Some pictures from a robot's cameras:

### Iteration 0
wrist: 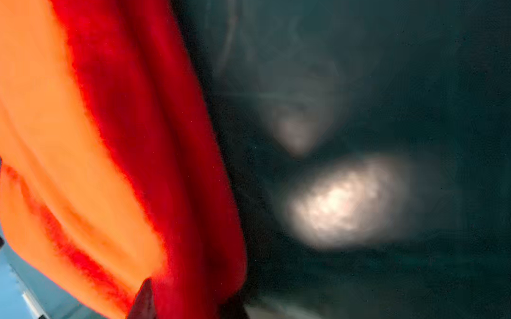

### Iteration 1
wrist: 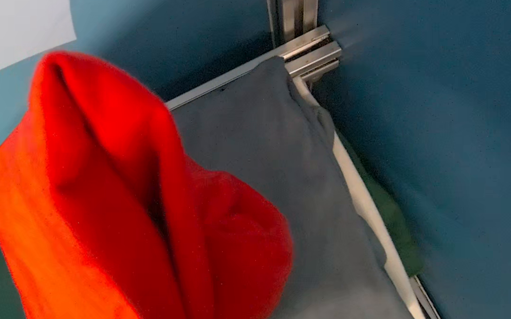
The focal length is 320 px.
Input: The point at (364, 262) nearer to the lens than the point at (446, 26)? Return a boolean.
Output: false
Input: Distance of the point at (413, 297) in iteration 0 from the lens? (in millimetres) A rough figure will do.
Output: about 63 millimeters
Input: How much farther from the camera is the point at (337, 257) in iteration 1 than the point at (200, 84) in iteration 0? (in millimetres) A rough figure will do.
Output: 176 millimeters
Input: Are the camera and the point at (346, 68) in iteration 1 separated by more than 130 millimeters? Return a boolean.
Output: true
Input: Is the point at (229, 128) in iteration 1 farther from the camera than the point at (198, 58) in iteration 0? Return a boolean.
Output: true
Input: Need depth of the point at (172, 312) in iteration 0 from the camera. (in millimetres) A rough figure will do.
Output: about 70 millimeters
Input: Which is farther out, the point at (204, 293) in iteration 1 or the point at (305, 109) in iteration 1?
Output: the point at (305, 109) in iteration 1
